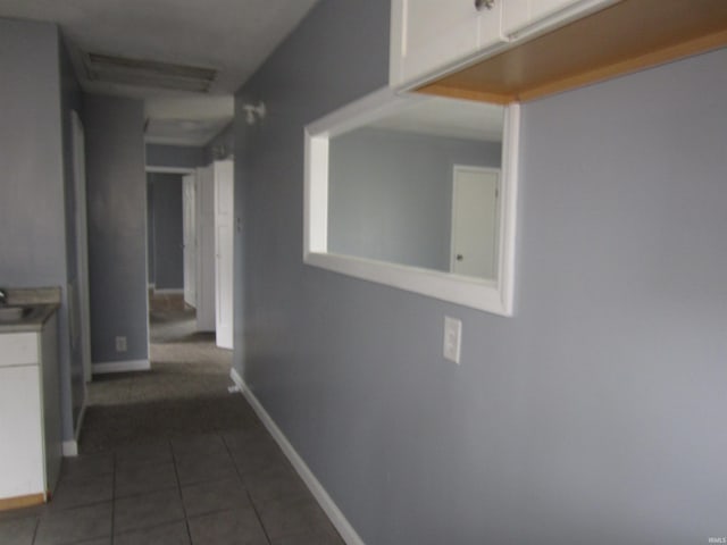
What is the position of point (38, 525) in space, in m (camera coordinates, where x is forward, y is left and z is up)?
(2.36, 1.47, -1.14)

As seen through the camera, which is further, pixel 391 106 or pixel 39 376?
pixel 39 376

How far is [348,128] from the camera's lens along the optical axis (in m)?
2.32

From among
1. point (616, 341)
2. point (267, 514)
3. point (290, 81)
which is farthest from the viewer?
point (290, 81)

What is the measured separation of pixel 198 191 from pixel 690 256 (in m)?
6.22

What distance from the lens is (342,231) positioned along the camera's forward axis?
4.79 m

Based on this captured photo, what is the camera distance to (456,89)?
114 cm

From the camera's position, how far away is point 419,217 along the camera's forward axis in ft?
17.4

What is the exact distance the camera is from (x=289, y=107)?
294cm

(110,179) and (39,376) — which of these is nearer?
(39,376)

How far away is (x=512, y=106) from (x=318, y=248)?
61.5 inches

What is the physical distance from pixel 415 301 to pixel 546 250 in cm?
61

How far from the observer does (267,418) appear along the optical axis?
3.48m

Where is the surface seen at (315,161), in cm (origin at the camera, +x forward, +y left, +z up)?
(259, 24, 55)

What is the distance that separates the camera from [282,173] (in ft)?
10.1

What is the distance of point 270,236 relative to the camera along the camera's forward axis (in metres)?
3.38

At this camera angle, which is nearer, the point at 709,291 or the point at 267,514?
the point at 709,291

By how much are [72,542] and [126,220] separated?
10.1ft

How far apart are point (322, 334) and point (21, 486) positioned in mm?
1590

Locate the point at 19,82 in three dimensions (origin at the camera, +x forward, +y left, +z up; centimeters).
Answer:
(276, 181, 100)

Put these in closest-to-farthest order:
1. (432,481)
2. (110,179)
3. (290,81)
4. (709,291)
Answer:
1. (709,291)
2. (432,481)
3. (290,81)
4. (110,179)

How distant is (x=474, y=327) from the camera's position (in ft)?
4.65

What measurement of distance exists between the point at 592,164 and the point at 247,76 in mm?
3222
